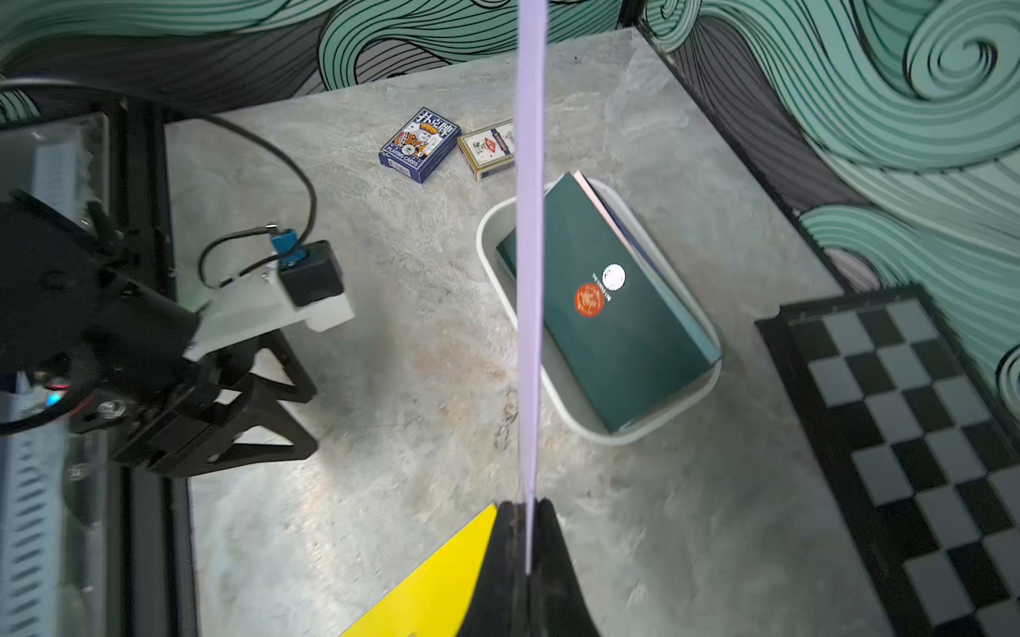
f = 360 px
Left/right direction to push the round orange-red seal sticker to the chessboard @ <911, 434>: right.
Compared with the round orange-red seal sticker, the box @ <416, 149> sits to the left in the photo.
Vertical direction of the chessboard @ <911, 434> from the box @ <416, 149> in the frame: down
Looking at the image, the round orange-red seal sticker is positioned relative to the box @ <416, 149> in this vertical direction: down.
